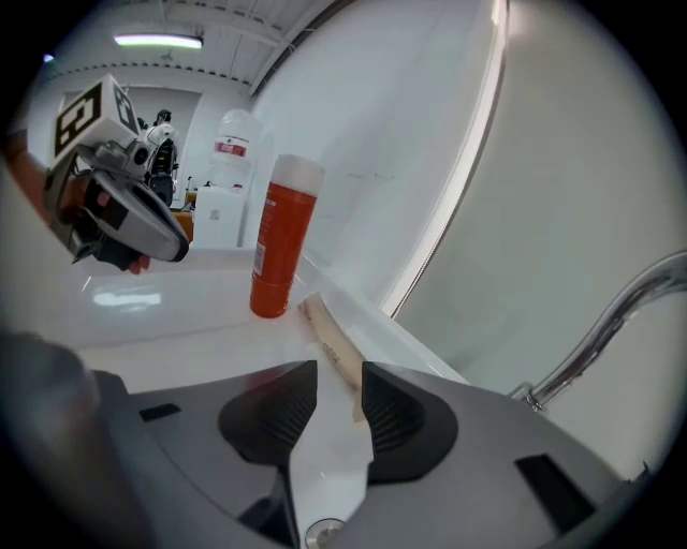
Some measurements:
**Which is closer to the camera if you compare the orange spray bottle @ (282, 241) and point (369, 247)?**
the orange spray bottle @ (282, 241)

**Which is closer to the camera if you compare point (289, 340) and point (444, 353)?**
point (289, 340)

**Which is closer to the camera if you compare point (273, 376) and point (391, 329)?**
point (273, 376)

